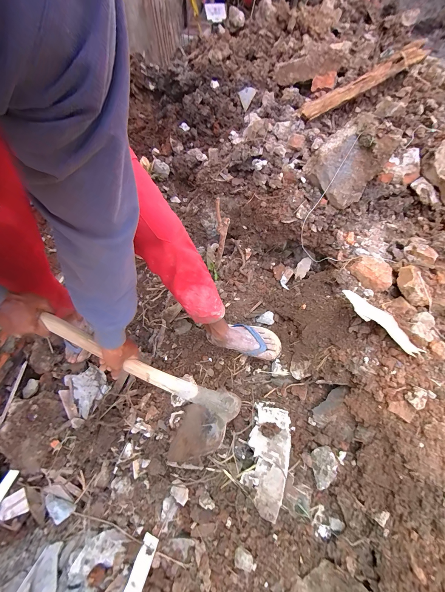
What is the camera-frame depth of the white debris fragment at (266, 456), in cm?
65.3
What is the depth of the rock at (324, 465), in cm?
60.4
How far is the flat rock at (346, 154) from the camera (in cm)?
77.8
